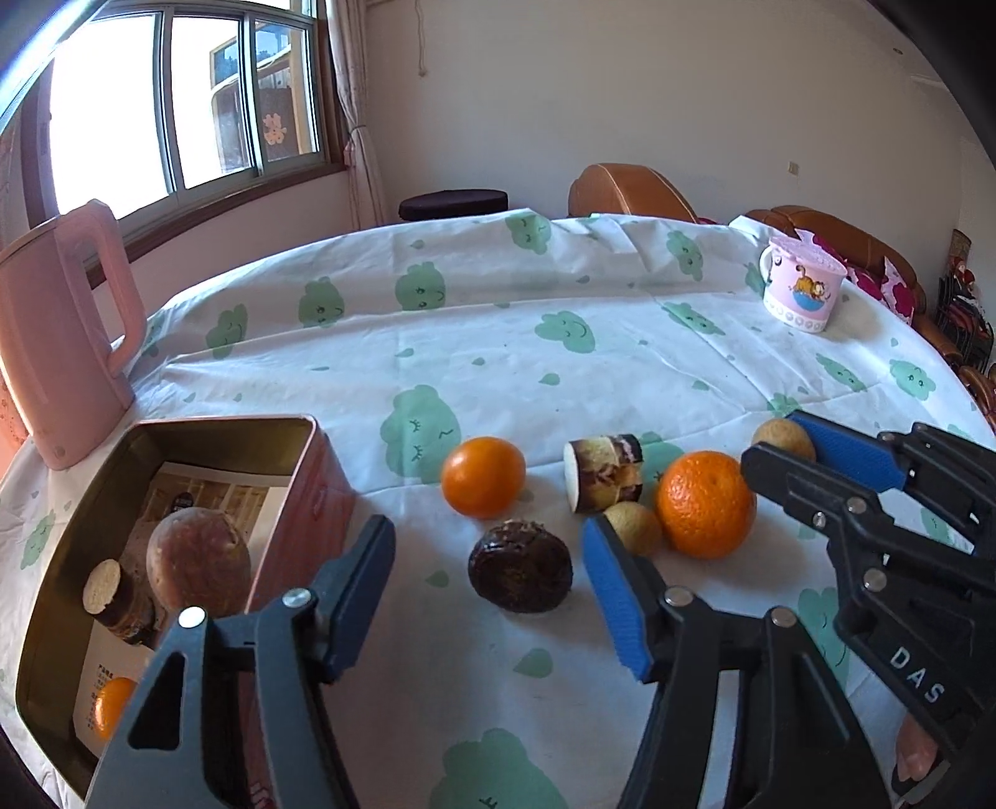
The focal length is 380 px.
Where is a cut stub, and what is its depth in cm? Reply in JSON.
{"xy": [603, 476], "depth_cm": 14.5}
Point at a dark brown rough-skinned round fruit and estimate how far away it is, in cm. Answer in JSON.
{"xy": [520, 569], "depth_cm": 11.6}
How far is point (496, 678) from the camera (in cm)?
11.2
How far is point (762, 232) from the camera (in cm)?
38.2
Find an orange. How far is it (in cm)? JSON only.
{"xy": [707, 506], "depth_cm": 12.6}
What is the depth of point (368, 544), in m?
0.095
